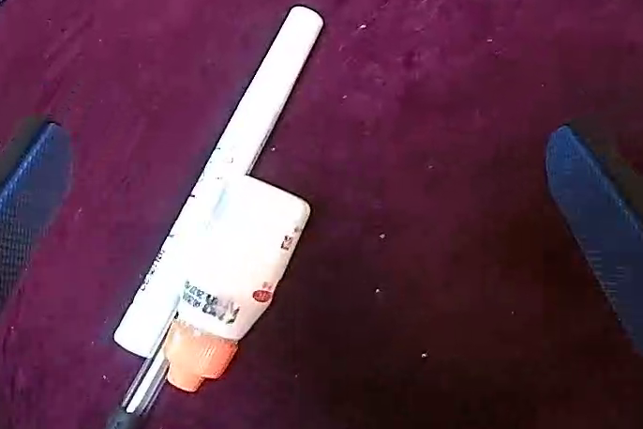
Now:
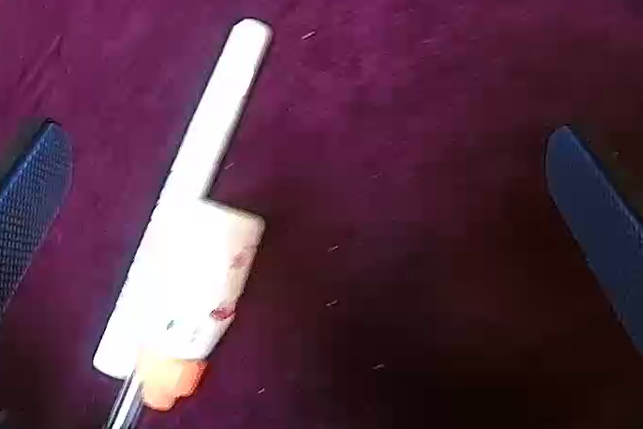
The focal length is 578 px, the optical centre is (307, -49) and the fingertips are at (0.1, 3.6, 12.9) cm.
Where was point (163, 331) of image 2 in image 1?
[201, 307]
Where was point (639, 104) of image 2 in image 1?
out of view
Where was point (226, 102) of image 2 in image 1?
[274, 86]
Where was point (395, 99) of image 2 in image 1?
[450, 94]
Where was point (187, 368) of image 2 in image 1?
[220, 349]
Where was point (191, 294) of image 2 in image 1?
[235, 269]
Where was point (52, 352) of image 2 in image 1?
[59, 337]
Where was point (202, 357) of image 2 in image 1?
[236, 338]
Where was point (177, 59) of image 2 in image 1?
[220, 42]
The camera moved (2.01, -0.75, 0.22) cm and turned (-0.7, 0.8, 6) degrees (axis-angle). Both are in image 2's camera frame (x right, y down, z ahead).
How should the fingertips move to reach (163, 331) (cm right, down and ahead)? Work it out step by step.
Same point in image 1: (201, 307)
Lens distortion: too large to triangulate
Depth: about 13.8 cm
Right of the camera: about -4.2 cm
Down from the camera: about 11.1 cm
From the fingertips = (right, down, depth) - fingertips = (-4.2, 11.1, 13.8) - (0.1, 3.6, 12.9) = (-4.3, 7.5, 0.9) cm
Would closing now pinch that exact spot? no
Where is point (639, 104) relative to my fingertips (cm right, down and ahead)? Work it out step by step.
Same point in image 1: out of view, so can't triangulate
Depth: about 12.9 cm
Right of the camera: about 8.7 cm
Down from the camera: about 4.0 cm
From the fingertips = (right, down, depth) - fingertips = (8.7, 4.0, 12.9) - (0.1, 3.6, 12.9) = (8.6, 0.4, 0.0) cm
Would closing now pinch that exact spot? no
